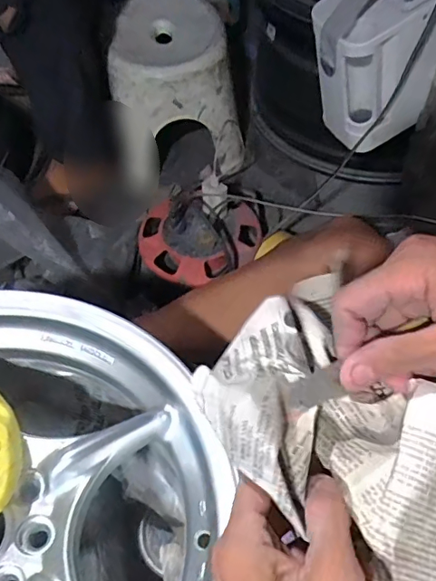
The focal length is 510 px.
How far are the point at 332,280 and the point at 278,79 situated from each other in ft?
2.367

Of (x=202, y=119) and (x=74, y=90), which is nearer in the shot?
(x=74, y=90)

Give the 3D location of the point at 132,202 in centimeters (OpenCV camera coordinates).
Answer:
(-16.0, -16.6, 97.0)

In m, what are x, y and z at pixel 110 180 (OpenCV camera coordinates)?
(-0.195, -0.198, 0.935)

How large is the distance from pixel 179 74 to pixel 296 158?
30.0 centimetres

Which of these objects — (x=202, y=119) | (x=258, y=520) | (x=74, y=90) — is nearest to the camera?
(x=258, y=520)

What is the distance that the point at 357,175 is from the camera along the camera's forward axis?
3.198 feet

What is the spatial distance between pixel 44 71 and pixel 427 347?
0.724 metres

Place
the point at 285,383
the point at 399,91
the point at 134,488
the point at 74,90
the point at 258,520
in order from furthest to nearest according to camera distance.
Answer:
the point at 74,90, the point at 399,91, the point at 134,488, the point at 285,383, the point at 258,520

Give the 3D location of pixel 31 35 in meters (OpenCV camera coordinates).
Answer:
(-0.258, -0.352, 0.729)

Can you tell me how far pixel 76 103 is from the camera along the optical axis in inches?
32.33

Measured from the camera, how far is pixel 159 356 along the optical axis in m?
0.454

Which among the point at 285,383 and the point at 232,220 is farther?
the point at 232,220

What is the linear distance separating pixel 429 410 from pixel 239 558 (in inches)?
4.89

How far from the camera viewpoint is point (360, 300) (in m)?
0.271

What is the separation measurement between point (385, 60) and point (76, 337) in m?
0.437

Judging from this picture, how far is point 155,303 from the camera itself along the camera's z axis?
2.570 ft

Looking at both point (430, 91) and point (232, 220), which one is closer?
point (430, 91)

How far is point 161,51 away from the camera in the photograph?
2.860ft

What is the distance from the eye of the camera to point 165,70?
2.766 feet

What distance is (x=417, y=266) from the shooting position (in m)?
0.257

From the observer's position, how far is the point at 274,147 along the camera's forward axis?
1.042m

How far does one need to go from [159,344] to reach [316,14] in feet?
1.287
